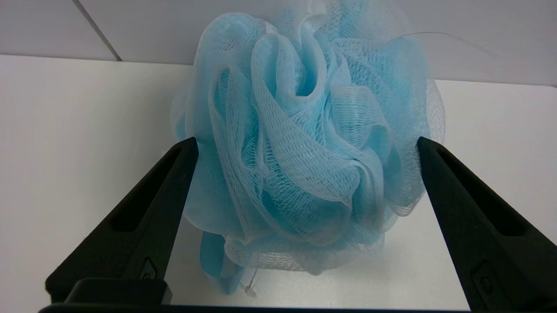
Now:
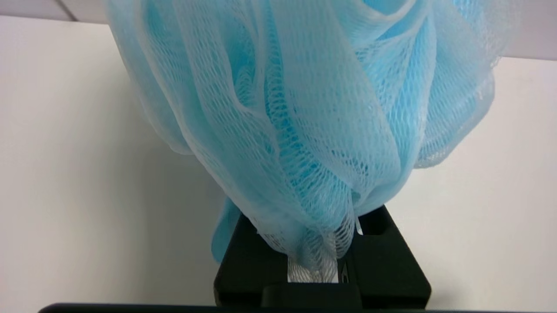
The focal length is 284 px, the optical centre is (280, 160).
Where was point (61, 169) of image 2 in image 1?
[107, 175]
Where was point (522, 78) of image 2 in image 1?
[474, 97]
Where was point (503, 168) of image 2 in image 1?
hidden
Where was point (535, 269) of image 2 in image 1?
hidden
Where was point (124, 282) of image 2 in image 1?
hidden
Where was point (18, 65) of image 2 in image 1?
[74, 96]
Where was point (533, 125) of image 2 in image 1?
[482, 135]
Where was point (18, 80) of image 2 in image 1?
[74, 107]
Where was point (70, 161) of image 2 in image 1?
[114, 169]
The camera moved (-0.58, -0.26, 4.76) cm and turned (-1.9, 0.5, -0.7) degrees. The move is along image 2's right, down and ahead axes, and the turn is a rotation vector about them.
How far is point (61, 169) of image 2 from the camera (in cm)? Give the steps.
Match in image 1: (107, 175)
Lens distortion: small
Corrected for the turn = (107, 175) rotated by (1.9, -0.5, 0.7) degrees = (104, 163)
Shift in x = 104 − 61 = 43 px
Pixels from centre = 104 − 280 = -176 px
Depth = (focal length × move right − pixels from centre × move ahead) / shift = (284 × (-0.58) − (-176) × 4.76) / 43 = (-164.72 − (-837.76)) / 43 = 673.04 / 43 = 15.7 cm
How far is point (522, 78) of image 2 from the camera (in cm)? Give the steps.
Match in image 1: (474, 97)
Lens distortion: small
Corrected for the turn = (474, 97) rotated by (1.9, -0.5, 0.7) degrees = (473, 90)
Shift in x = 473 − 522 = -49 px
Pixels from centre = 473 − 280 = 193 px
Depth = (focal length × move right − pixels from centre × move ahead) / shift = (284 × (-0.58) − 193 × 4.76) / (-49) = (-164.72 − 918.68) / (-49) = -1083.4 / (-49) = 22.1 cm
